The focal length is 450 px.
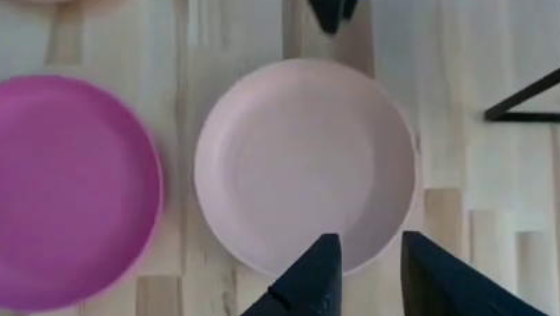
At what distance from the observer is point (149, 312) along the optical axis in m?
0.406

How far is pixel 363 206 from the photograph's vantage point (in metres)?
0.418

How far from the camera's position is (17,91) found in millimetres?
412

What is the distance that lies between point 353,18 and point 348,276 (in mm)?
247

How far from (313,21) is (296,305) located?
403 millimetres

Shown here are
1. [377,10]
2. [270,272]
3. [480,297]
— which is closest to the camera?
[480,297]

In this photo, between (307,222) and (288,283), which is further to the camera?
(307,222)

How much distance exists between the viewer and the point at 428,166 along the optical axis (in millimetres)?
423

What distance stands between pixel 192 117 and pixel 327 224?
0.158 m

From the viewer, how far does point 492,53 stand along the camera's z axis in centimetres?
43.7

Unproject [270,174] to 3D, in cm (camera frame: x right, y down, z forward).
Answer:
(-0.8, 1.6, 42.1)

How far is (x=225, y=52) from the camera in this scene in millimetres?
435

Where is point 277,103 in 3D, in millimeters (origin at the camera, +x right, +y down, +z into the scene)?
(-1, -50, 429)

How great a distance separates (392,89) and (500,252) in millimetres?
189

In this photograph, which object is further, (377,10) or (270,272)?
(377,10)

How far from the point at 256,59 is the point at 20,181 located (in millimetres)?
234

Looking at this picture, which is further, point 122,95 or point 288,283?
point 122,95

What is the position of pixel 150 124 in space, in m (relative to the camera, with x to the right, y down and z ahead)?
(-0.116, -0.030, 0.427)

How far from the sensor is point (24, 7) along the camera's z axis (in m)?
0.439

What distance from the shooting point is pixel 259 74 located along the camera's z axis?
419mm

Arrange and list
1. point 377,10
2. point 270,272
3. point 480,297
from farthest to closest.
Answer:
point 377,10 → point 270,272 → point 480,297

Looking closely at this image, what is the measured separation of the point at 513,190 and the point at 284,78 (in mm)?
248

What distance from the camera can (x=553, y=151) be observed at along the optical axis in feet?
1.392
